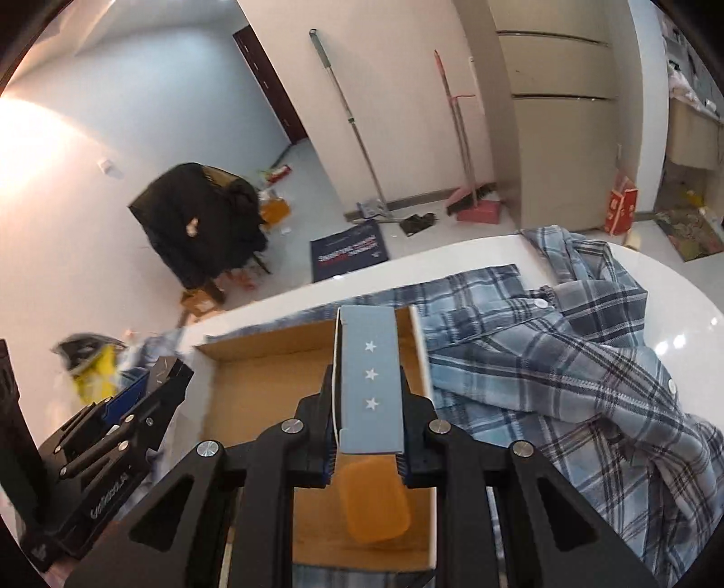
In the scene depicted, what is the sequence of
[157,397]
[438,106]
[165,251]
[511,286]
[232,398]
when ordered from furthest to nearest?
[165,251], [438,106], [232,398], [511,286], [157,397]

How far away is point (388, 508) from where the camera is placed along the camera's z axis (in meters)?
0.144

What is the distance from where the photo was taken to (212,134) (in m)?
2.157

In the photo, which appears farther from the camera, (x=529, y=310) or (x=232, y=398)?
(x=232, y=398)

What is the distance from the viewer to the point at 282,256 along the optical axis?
69.80 inches

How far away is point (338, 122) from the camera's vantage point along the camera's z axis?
1.221 metres

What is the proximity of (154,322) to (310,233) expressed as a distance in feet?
4.141

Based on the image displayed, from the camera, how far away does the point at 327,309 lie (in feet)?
0.972

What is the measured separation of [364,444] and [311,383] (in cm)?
17.4

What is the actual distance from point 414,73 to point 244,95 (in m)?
2.894

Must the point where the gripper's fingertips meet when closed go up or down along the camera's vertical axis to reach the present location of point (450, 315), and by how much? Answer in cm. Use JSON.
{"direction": "up", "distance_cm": 2.5}

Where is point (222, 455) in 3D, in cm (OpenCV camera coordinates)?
(-3.9, 4.3, 6.3)

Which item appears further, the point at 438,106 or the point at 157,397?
the point at 438,106

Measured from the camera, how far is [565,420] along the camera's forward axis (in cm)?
13.7

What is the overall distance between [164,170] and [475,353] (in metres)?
2.434

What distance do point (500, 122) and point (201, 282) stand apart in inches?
68.81

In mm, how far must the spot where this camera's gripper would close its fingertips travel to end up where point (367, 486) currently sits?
92

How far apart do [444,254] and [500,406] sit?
0.570ft

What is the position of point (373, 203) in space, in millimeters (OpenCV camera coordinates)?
(79, -591, 1601)

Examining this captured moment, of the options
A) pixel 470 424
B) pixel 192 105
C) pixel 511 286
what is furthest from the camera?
pixel 192 105

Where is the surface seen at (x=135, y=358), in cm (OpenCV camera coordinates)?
(-39.2, 9.8, 36.0)

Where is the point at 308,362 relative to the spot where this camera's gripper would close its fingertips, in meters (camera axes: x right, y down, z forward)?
(-0.050, 0.020, 0.122)

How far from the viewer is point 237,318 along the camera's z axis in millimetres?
345

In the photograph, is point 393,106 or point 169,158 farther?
point 169,158

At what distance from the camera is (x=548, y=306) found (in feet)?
0.630

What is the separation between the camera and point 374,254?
1457 mm

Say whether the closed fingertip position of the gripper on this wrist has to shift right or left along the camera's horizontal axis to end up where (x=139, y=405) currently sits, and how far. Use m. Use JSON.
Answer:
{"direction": "left", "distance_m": 0.134}
